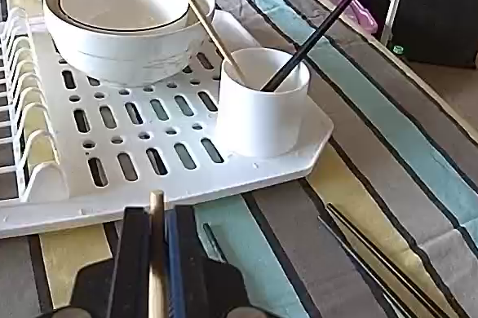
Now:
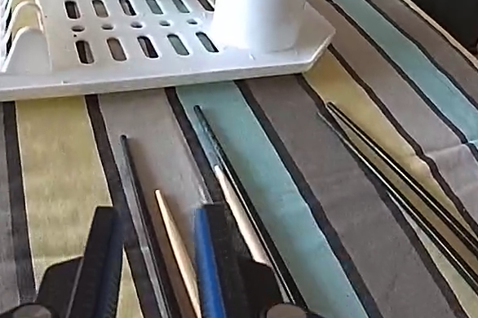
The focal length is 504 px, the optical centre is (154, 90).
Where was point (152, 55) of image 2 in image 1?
[162, 170]
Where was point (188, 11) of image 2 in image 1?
[193, 114]
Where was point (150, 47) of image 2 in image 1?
[159, 162]
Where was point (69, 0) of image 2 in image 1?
[77, 108]
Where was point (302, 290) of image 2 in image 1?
out of view
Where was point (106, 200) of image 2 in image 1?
out of view
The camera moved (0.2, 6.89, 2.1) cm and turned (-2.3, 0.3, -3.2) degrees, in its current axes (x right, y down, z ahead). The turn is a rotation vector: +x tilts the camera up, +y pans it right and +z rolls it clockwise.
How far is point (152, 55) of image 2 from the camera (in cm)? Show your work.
Match in image 1: (162, 170)
Lens distortion: small
Without the rotation = (162, 170) rotated by (2.3, -0.3, 3.2) degrees = (155, 150)
Shift in y = 150 - 55 = 95 px
Pixels from centre = 150 - 90 = 60 px
Depth = (focal length × move down - pixels from centre × move ahead) / shift = (504 × 6.89 - 60 × 2.1) / 95 = (3472.56 - 126) / 95 = 3346.56 / 95 = 35.2 cm
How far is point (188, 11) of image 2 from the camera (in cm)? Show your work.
Match in image 1: (193, 114)
Lens distortion: small
Without the rotation = (193, 114) rotated by (2.3, -0.3, 3.2) degrees = (189, 96)
Shift in y = 96 - 11 = 85 px
Pixels from centre = 96 - 90 = 6 px
Depth = (focal length × move down - pixels from centre × move ahead) / shift = (504 × 6.89 - 6 × 2.1) / 85 = (3472.56 - 12.6) / 85 = 3459.96 / 85 = 40.7 cm
